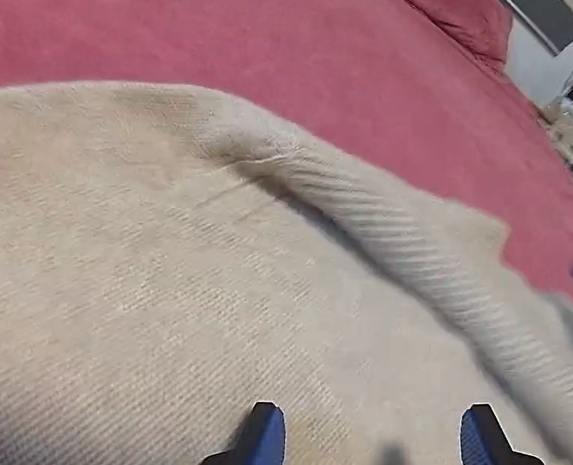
Let me know the depth of the surface at (268, 311). Answer in mm. Roughly is fine. Digits only.
=> 149
How much further from the lens than the surface at (322, 461) is the surface at (444, 337)? Answer in mm. Roughly is fine. Digits only.
=> 66
Can you measure the surface at (322, 461) to the surface at (444, 337)? Answer in mm. Roughly is fine. Digits only.
=> 91
the depth at the surface at (560, 114)? Answer in mm. Roughly is fine. Digits only.
=> 1622
What's the depth of the surface at (29, 9) in this frame? Answer in mm. Roughly is fine. Digits only.
=> 187
Roughly how far is the surface at (29, 9) from the surface at (268, 311) in the actual scene? Answer in mm. Roughly is fine. Digits only.
=> 192
Can you estimate how far the surface at (560, 114) is from the surface at (365, 128)? Answer in mm. Roughly is fine. Digits only.
=> 1741
Camera-to-surface at (365, 128) range? Answer in mm. Roughly is fine. Digits only.
=> 301
